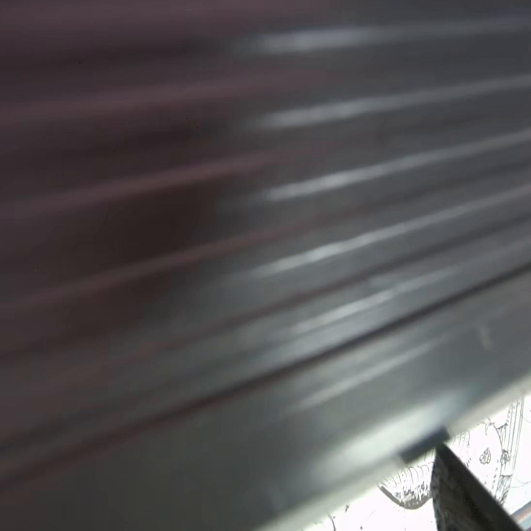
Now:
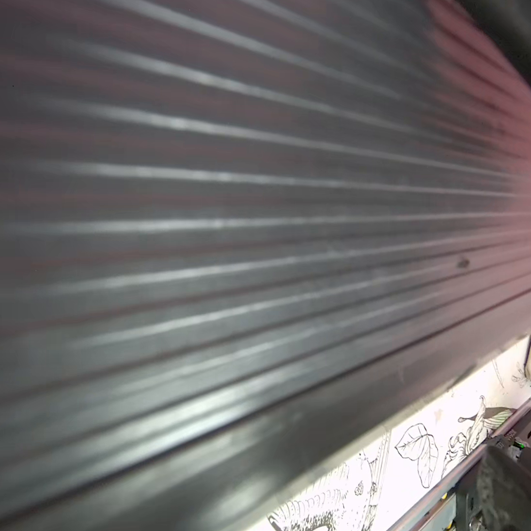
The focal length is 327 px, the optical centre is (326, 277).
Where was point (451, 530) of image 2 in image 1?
out of view
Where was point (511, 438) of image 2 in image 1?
out of view
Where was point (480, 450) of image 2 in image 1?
out of view
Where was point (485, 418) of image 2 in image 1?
out of view
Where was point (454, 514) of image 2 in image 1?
out of view
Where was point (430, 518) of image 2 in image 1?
out of view
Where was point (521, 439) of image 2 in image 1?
out of view
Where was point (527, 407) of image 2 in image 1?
out of view
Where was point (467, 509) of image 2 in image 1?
out of view
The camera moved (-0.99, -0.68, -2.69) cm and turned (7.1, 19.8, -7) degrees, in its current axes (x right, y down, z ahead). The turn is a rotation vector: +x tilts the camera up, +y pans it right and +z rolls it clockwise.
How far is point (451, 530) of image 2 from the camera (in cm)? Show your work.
Match in image 1: out of view, so can't triangulate
Estimated depth ≈ 28.6 cm
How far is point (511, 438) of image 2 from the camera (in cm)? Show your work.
Match in image 1: out of view, so can't triangulate
Estimated depth ≈ 35.1 cm
